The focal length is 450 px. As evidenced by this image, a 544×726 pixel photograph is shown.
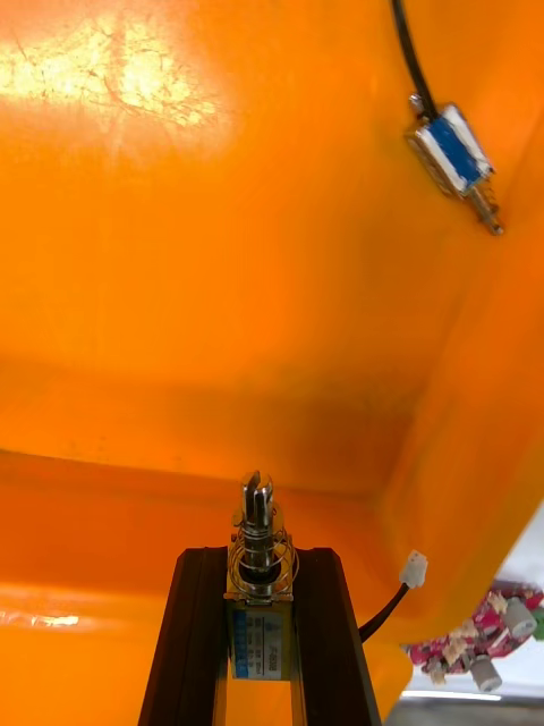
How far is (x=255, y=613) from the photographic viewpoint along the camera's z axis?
89 millimetres

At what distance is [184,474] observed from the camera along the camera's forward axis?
22.6 centimetres

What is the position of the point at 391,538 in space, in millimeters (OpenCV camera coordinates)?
(63, 90, 215)

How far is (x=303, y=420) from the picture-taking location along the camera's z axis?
219mm

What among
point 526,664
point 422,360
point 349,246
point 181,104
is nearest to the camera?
point 181,104

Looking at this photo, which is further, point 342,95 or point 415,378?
point 415,378

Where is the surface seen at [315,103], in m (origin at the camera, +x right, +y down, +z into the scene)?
(0.020, -0.091, 0.161)

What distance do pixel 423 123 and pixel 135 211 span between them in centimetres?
11.3

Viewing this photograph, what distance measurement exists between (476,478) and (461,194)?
4.21 inches

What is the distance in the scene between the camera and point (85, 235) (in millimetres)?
176

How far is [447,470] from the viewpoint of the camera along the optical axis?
0.19 metres

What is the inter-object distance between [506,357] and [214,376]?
4.72 inches

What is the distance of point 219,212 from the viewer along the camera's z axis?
0.576 ft

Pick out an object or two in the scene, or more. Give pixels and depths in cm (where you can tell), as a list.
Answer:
- yellow bin floor (171, 285): 18.7 cm
- thin black cable (391, 606)

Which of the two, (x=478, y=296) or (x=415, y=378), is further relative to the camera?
(x=415, y=378)

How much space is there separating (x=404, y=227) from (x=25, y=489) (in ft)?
0.66

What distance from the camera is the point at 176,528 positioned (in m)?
0.20

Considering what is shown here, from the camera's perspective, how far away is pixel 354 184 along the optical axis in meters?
0.17
